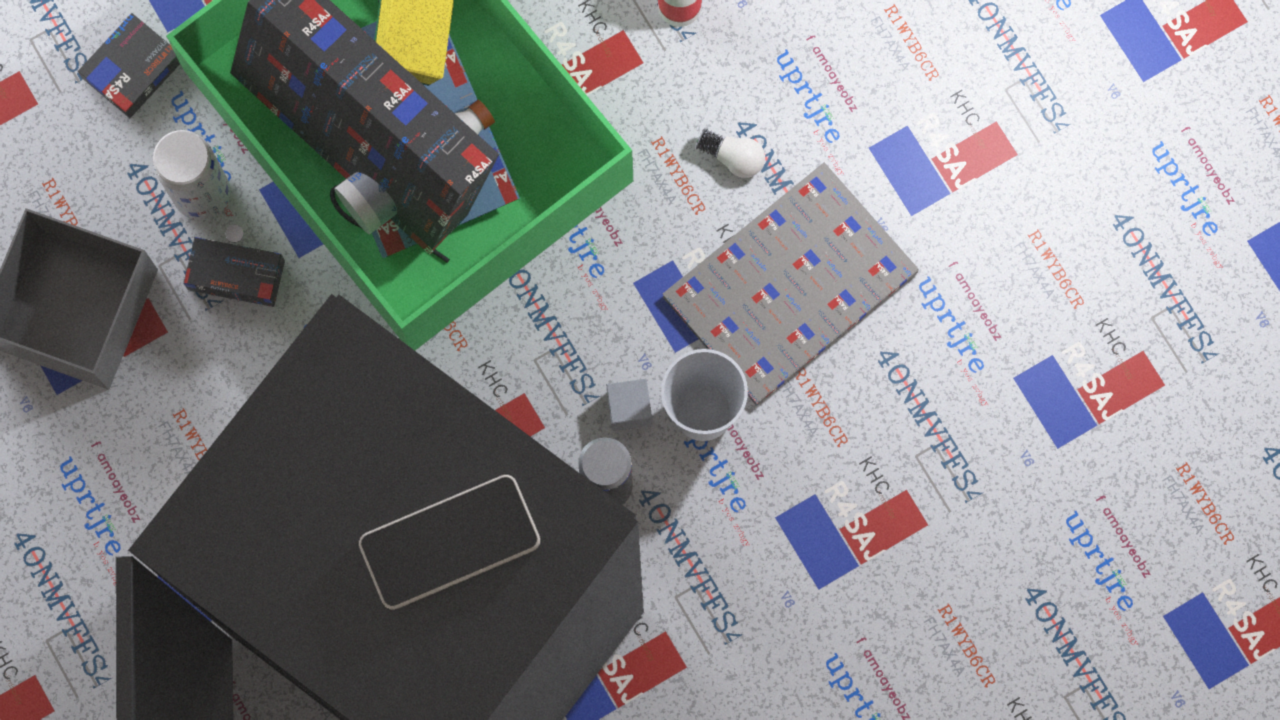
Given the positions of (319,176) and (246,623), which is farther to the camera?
(319,176)

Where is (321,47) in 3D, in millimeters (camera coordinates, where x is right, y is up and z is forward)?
(-315, 309, 2970)

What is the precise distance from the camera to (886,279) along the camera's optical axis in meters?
3.162

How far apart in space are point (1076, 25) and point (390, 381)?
1038 mm

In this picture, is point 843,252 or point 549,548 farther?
point 843,252

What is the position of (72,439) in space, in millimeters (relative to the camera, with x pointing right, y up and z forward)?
(-595, -83, 3149)

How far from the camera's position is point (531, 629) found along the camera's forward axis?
250.4cm

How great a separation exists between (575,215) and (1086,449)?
588 mm

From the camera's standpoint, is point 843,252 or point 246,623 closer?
point 246,623

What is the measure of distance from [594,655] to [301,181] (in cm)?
63.2

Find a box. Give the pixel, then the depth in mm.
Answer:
[130, 65], 3206 mm

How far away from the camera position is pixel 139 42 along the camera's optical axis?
321.1cm

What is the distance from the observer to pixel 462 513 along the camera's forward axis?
251.6 cm

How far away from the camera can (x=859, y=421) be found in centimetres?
314.5

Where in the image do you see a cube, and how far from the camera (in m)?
(629, 404), 3.108 m

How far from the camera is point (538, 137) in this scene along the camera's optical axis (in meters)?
3.210

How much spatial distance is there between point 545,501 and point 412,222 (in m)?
0.655

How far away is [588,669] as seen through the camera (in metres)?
2.978

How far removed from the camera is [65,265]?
318.5 cm
